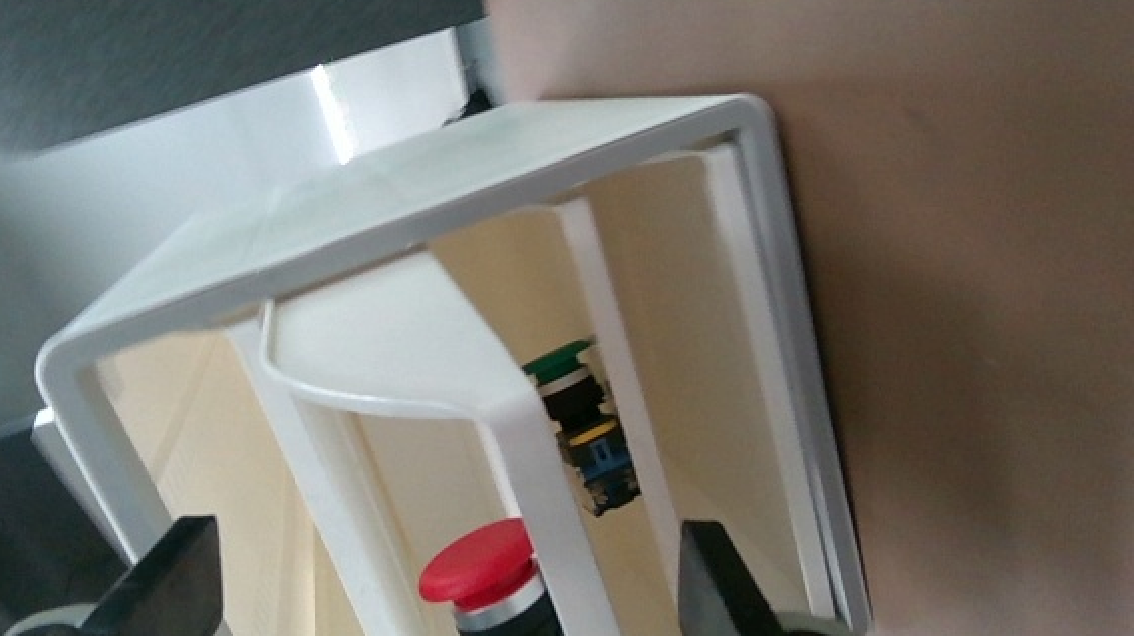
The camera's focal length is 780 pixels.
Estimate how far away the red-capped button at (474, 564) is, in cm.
23.8
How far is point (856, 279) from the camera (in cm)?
30.0
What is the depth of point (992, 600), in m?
0.284
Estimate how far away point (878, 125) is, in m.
0.260
